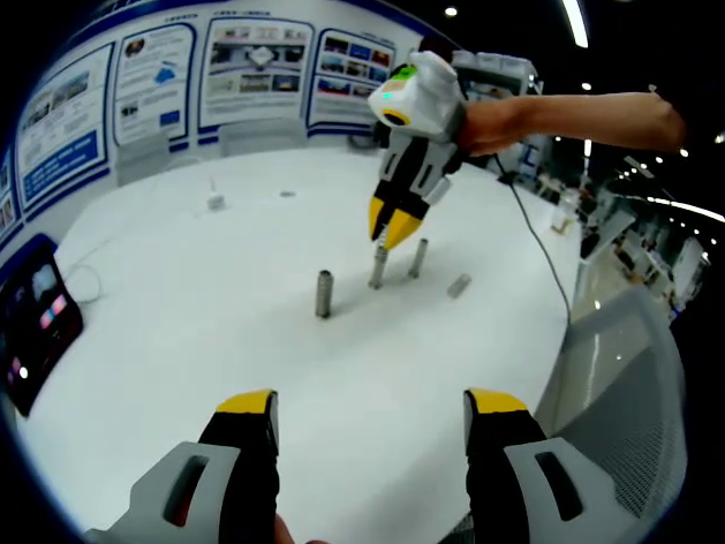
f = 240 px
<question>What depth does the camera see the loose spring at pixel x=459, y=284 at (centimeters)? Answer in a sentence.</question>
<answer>I'd say 32.7 centimetres.</answer>
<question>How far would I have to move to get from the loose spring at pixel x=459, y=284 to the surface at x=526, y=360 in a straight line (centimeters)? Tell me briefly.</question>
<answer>Approximately 14.3 centimetres.</answer>
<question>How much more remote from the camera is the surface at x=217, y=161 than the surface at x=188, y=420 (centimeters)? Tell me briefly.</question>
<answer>About 63.6 centimetres.</answer>
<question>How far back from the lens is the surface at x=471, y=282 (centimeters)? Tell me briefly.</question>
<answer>Roughly 35.1 centimetres from the viewpoint.</answer>
